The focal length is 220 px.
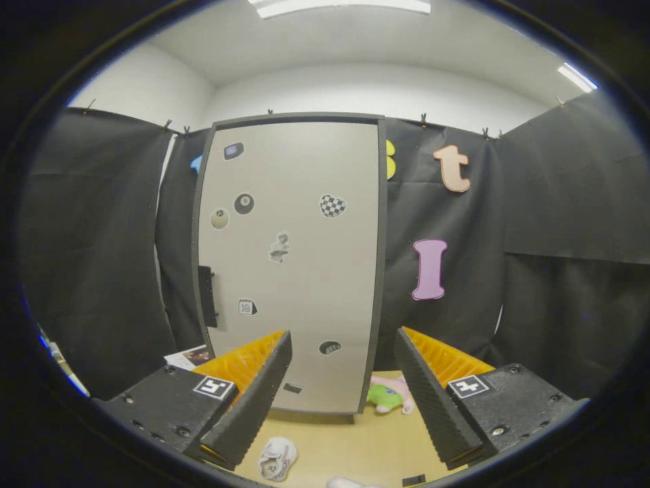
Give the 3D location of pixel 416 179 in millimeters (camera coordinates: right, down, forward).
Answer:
(415, -341, 904)

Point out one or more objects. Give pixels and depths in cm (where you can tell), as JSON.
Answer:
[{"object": "desk", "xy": [358, 447]}, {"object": "dark handle", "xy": [206, 296], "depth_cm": 42.1}, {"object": "small white shoe", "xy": [277, 459]}, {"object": "shoe cabinet", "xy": [297, 271], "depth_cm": 40.9}, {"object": "pink-and-green plush toy", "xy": [391, 395], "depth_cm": 50.7}]

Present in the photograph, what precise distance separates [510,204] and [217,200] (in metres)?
1.185

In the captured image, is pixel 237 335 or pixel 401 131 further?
pixel 401 131

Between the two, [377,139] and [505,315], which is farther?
[505,315]

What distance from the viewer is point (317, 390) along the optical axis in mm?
423

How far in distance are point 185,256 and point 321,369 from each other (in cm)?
90.7

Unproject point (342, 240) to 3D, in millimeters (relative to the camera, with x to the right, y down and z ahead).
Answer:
(32, -7, 402)

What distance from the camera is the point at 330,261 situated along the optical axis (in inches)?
15.93

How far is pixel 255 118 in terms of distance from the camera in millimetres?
402

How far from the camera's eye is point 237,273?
1.365 feet

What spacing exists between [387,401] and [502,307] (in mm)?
766

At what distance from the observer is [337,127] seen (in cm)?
39.5

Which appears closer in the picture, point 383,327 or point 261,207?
point 261,207

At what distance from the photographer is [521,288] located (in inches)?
26.02

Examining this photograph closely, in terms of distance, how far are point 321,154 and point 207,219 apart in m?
0.281

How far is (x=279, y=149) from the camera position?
0.403 meters

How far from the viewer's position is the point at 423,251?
0.892 meters
